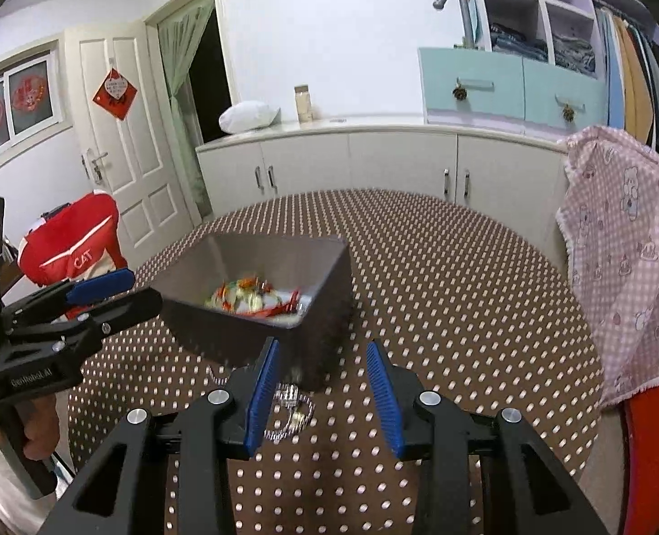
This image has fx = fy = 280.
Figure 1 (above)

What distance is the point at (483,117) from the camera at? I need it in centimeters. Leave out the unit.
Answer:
75.7
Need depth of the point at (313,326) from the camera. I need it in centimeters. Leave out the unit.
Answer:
15.8
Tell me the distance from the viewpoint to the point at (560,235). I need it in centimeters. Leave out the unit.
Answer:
75.6
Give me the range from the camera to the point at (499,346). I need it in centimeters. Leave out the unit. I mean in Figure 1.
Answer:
18.2
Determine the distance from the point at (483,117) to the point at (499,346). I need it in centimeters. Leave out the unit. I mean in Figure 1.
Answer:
90.9
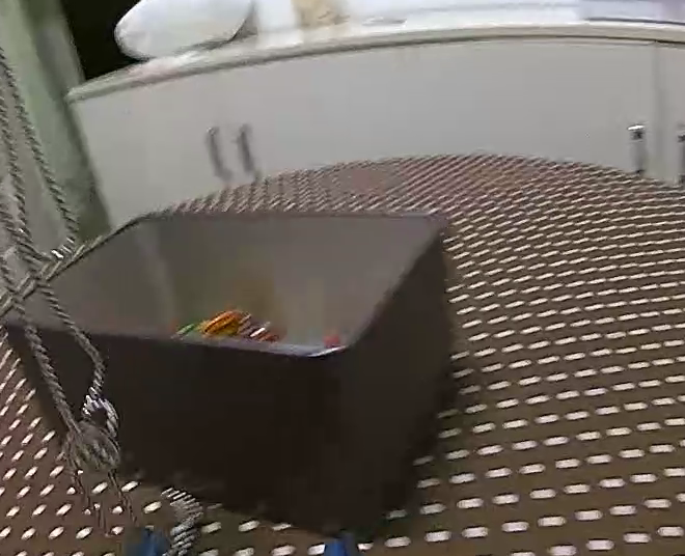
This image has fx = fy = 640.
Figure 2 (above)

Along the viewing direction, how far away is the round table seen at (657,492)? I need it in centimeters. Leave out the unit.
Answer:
17.9
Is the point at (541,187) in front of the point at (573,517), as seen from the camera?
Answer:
nope
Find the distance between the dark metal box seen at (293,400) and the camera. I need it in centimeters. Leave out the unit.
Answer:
16.2
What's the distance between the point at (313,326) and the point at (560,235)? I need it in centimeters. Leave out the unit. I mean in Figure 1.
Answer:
104.7
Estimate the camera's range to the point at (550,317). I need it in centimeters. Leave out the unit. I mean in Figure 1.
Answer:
19.0
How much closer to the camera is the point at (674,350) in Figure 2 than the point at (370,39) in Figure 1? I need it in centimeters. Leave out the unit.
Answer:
75.0
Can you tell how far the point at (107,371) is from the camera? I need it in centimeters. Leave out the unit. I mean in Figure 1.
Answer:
19.6
